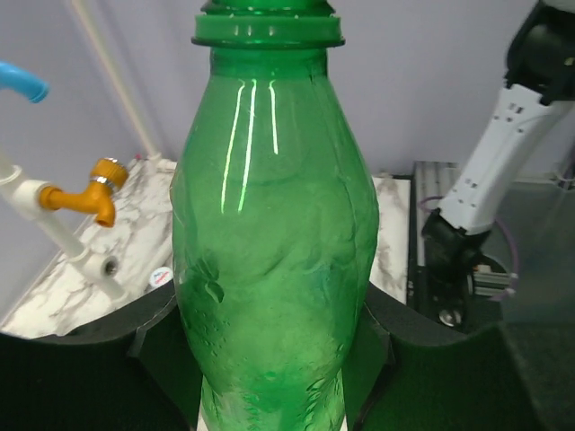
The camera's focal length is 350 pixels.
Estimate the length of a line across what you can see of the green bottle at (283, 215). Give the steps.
Physical size ~ 5.0 cm
Endpoints: (173, 215), (377, 215)
Size in pixels = 377 - 173 = 204 px
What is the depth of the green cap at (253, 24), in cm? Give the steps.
Physical size ~ 2.8 cm
Endpoints: (196, 24), (340, 24)
Size in pixels = 340 - 196 = 144 px
Distance = focal length * physical size / size in pixels = 350 * 2.8 / 144 = 6.8 cm
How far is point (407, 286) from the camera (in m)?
0.614
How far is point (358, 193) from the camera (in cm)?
8.1
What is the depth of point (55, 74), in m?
0.716
